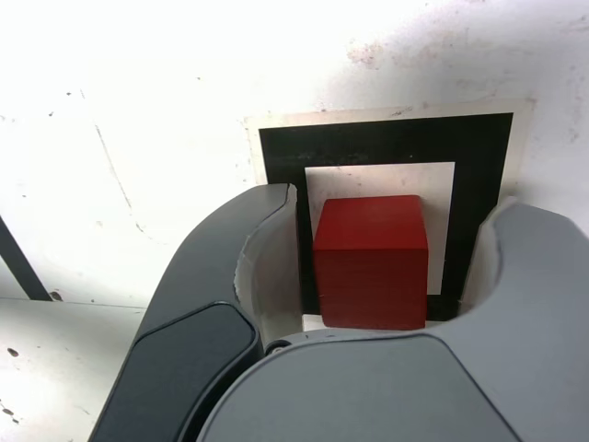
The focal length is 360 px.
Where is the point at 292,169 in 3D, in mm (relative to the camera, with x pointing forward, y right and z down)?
(159, 0, -23)

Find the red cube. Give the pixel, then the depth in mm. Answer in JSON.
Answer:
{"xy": [370, 261], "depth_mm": 128}

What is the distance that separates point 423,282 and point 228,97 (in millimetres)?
105

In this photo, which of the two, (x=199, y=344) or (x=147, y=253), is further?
(x=147, y=253)

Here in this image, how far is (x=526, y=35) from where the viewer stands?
0.118 metres

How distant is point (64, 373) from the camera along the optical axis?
0.296 meters

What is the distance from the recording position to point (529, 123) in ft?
0.429

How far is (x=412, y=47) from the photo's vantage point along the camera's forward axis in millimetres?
126

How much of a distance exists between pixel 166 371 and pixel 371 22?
124mm

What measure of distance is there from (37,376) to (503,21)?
0.400 meters

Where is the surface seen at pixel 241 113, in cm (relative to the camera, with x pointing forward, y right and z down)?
(15.1, -2.1, -4.5)

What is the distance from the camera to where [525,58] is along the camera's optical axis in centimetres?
12.1

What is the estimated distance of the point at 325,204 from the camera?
158mm

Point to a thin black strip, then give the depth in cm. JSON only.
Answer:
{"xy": [17, 261], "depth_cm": 23.3}

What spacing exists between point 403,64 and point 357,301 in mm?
89

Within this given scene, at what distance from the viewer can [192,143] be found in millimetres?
162

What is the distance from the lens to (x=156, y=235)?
0.195 meters

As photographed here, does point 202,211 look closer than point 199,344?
No

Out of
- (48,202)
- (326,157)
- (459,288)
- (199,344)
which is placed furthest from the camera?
(48,202)
